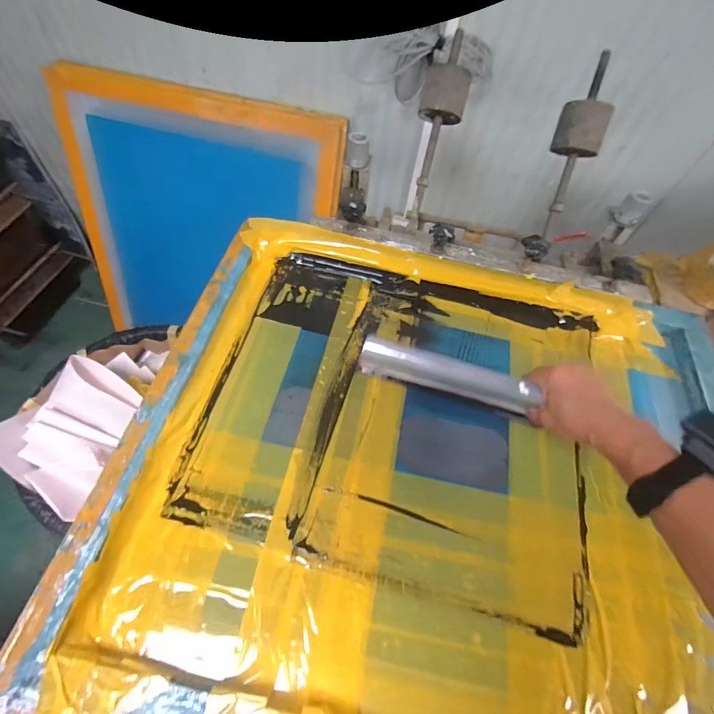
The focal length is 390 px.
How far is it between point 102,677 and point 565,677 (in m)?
0.479

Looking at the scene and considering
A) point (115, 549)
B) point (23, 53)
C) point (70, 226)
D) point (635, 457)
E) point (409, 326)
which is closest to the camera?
point (635, 457)

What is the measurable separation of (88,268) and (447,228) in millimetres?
1788

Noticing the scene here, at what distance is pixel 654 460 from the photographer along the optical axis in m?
0.358

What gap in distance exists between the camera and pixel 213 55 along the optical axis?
999mm

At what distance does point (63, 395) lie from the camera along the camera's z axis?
0.797 meters

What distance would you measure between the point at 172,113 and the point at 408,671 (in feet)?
4.389

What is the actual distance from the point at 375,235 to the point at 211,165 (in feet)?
2.379

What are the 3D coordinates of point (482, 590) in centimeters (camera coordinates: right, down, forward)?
(15.1, 28.1, 46.8)

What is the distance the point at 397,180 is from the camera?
109.4cm

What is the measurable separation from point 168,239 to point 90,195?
25.7cm

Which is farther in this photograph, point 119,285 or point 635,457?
point 119,285

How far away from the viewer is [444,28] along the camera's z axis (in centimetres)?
76.3

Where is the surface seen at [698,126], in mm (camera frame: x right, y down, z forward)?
(782, -527, 890)

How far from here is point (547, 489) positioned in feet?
1.741

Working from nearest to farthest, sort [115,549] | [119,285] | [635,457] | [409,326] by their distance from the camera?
[635,457]
[115,549]
[409,326]
[119,285]

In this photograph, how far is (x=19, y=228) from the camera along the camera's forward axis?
1.444 metres

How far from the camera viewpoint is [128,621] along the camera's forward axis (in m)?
0.424

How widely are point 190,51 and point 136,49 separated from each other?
147mm

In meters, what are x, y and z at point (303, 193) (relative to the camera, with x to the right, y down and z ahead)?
(-0.152, -0.461, 1.098)

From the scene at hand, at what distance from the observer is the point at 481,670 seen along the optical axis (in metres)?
0.420

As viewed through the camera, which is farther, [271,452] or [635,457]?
[271,452]

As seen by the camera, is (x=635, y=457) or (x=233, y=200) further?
(x=233, y=200)
